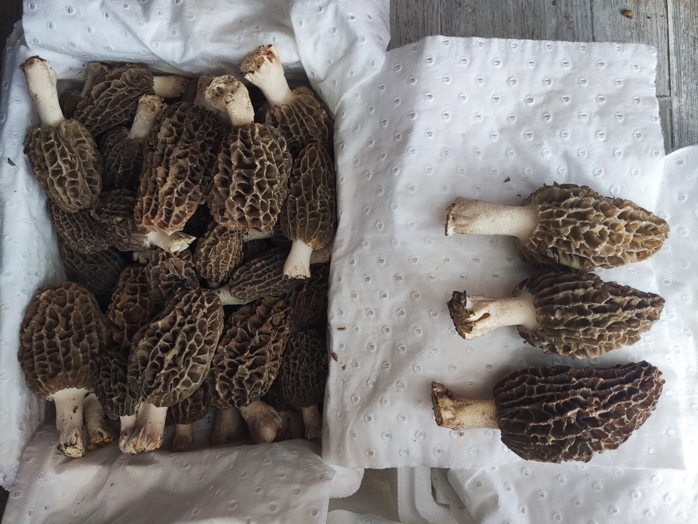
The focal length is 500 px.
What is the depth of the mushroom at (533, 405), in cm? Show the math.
Opposite edges: (433, 407), (659, 398)
True size ≈ 14.4 cm
Size in the image = √((659 − 433)² + (407 − 398)²) = 226 px
Distance = focal length × true size / size in the image = 500 × 14.4 / 226 = 31.9 cm
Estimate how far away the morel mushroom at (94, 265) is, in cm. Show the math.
Opposite edges: (61, 251), (123, 266)
True size ≈ 4.4 cm
Size in the image = √((123 − 61)² + (266 − 251)²) = 64 px
Distance = focal length × true size / size in the image = 500 × 4.4 / 64 = 34.4 cm
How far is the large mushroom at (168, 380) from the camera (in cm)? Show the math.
Opposite edges: (193, 288), (138, 452)
True size ≈ 11.0 cm
Size in the image = √((193 − 138)² + (452 − 288)²) = 173 px
Distance = focal length × true size / size in the image = 500 × 11.0 / 173 = 31.8 cm
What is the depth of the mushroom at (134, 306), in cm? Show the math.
Opposite edges: (144, 271), (115, 349)
True size ≈ 5.7 cm
Size in the image = √((144 − 115)² + (349 − 271)²) = 83 px
Distance = focal length × true size / size in the image = 500 × 5.7 / 83 = 34.3 cm
